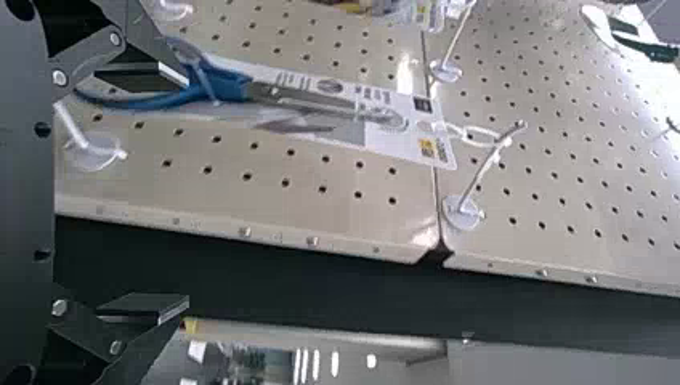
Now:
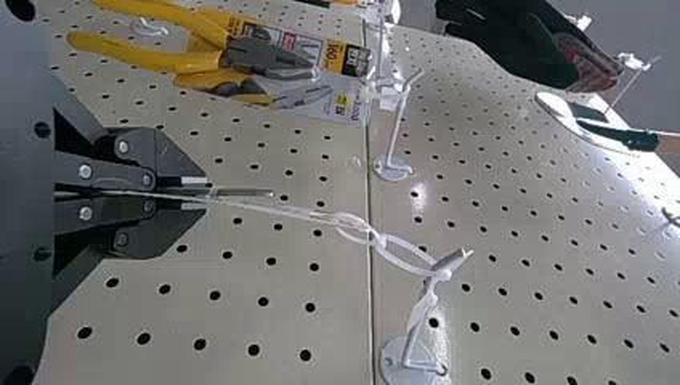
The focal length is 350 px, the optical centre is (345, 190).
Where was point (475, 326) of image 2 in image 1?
[506, 192]
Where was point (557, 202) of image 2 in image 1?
[579, 107]
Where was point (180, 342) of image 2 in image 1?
[309, 187]
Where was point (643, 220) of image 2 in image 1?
[649, 125]
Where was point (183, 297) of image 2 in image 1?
[304, 159]
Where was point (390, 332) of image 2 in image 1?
[448, 191]
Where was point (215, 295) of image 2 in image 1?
[324, 160]
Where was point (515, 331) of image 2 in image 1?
[534, 197]
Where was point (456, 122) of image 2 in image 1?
[500, 31]
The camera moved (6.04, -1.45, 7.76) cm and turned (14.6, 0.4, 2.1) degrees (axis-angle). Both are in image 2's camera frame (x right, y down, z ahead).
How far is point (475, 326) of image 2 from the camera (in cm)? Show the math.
Match in image 1: (506, 192)
Lens distortion: small
With the camera's turn undone = (506, 192) rotated by (-14.6, -0.4, -2.1) degrees = (510, 277)
Shift in y = 277 - 326 = -49 px
Pixels from centre = 277 - 190 = 87 px
Depth = (focal length · move down - pixels from centre · move ahead) / shift = (350 · (-1.45) - 87 · 7.76) / (-49) = (-507.5 - 675.12) / (-49) = -1182.62 / (-49) = 24.1 cm
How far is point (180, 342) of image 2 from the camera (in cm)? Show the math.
Match in image 1: (309, 187)
Lens distortion: small
With the camera's turn undone = (309, 187) rotated by (-14.6, -0.4, -2.1) degrees = (307, 279)
Shift in x = 307 - 180 = 127 px
Pixels from centre = 307 - 345 = -38 px
Depth = (focal length · move right - pixels from centre · move ahead) / shift = (350 · 6.04 - (-38) · 7.76) / 127 = (2114 - (-294.88)) / 127 = 2408.88 / 127 = 19.0 cm
